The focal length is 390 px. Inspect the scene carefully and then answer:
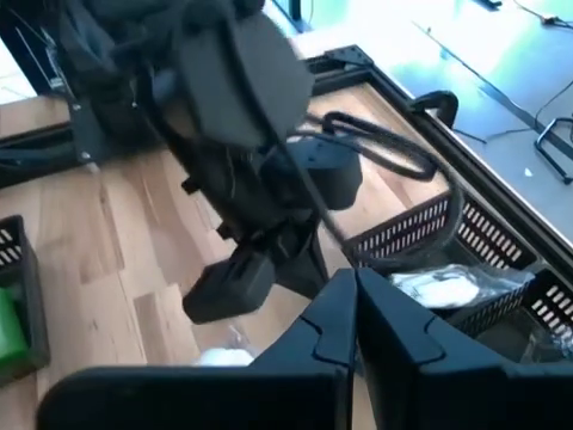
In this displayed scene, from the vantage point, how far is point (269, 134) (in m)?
0.189

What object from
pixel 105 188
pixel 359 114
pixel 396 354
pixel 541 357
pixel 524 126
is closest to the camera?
pixel 396 354

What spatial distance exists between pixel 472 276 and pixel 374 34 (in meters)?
2.425

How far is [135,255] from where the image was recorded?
42.7cm

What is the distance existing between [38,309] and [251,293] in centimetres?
24.8

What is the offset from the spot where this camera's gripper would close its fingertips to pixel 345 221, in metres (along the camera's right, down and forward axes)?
(0.047, -0.011, 0.331)

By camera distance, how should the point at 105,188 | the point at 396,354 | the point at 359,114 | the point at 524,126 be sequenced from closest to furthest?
the point at 396,354
the point at 105,188
the point at 359,114
the point at 524,126

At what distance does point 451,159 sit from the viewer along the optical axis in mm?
484

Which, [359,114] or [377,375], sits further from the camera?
[359,114]

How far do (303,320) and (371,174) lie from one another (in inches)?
16.88

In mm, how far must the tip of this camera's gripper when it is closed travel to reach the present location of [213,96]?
111

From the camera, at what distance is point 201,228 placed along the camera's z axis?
17.47 inches

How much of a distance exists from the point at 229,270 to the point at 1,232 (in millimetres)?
290

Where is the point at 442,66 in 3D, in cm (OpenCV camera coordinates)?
(89.5, -85.4, 214.0)

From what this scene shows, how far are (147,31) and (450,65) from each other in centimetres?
232.4

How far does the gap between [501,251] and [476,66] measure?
2.155 meters

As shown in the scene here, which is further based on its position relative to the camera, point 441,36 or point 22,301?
point 441,36

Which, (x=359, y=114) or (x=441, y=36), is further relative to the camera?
(x=441, y=36)

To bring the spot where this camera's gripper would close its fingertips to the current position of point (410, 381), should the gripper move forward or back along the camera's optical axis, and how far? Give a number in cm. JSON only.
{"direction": "back", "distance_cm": 4.9}

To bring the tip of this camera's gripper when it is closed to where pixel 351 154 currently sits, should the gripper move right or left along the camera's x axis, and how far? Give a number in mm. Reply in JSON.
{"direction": "right", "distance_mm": 22}

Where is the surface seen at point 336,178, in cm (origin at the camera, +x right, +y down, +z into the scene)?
(3.2, -2.3, 24.6)

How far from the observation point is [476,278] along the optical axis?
1.051 ft

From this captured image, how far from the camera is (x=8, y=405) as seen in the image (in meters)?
0.339

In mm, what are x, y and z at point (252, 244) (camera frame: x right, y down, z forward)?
(-22, 19, 260)

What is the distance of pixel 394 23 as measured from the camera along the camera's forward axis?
2476 mm

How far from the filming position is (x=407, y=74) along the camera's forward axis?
6.892 feet

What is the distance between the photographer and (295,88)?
7.46 inches
